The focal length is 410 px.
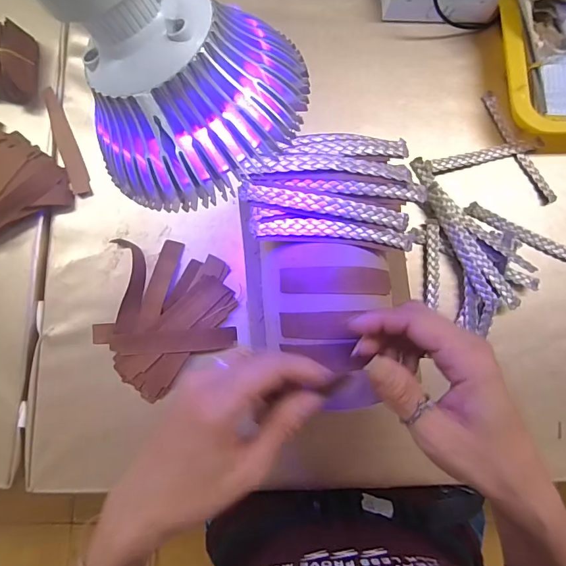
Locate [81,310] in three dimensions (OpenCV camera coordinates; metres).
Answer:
(-0.194, 0.023, 0.408)

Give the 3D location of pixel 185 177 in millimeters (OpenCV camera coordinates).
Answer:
(-39, -43, 163)

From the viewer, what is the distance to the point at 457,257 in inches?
15.98

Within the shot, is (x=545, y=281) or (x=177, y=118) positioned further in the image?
(x=545, y=281)

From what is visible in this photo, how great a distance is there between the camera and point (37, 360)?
0.407 m

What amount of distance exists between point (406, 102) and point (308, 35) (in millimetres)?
127

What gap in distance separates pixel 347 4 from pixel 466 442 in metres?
0.445

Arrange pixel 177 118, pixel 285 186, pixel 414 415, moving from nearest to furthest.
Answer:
1. pixel 177 118
2. pixel 414 415
3. pixel 285 186

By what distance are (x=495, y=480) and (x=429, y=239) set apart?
0.242m

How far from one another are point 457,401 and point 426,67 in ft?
1.201

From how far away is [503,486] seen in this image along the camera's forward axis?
0.743 ft

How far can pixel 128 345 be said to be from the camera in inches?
15.75

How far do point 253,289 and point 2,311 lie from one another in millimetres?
247

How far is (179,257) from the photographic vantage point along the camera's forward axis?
41.3cm

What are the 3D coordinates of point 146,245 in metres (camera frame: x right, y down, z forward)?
(-0.135, -0.040, 0.412)

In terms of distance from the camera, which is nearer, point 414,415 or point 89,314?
point 414,415

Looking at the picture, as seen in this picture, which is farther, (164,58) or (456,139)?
(456,139)

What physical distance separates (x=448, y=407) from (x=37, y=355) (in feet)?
1.208

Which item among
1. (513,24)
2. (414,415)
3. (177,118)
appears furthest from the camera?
(513,24)

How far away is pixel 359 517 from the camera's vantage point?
0.393 metres

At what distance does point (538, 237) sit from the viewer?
0.418 metres

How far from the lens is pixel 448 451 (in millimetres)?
225

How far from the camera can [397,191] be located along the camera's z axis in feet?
1.002
